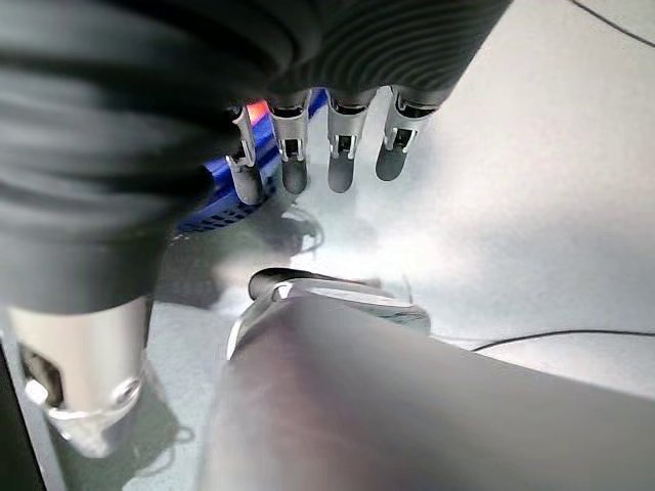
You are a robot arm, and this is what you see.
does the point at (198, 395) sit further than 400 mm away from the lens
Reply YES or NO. YES
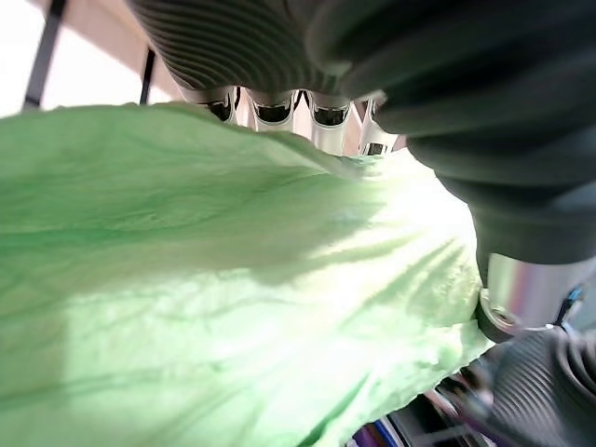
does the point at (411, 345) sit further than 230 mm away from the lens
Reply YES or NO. NO
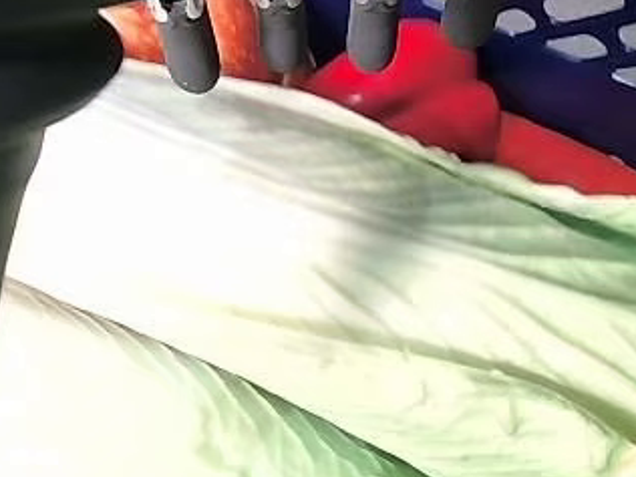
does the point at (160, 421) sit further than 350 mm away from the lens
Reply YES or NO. NO
